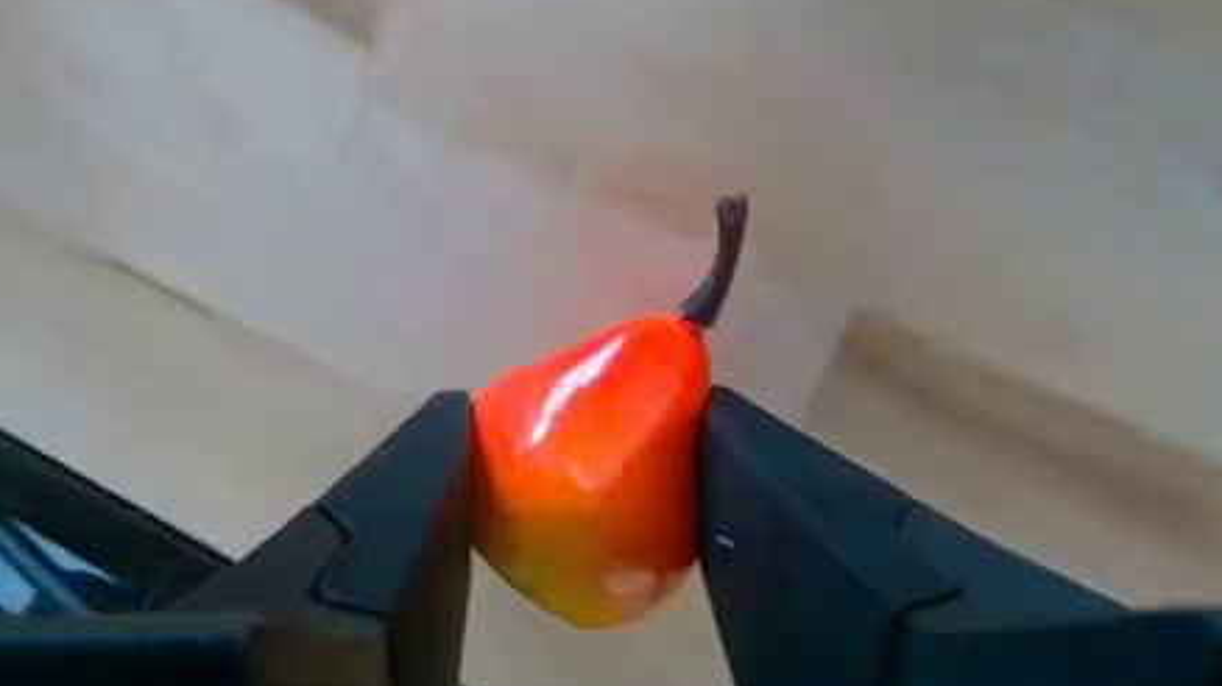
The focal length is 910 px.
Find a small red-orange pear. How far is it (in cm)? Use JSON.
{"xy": [598, 469], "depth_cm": 9.4}
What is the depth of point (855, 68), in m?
0.097
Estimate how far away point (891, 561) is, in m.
0.065
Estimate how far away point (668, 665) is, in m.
0.136
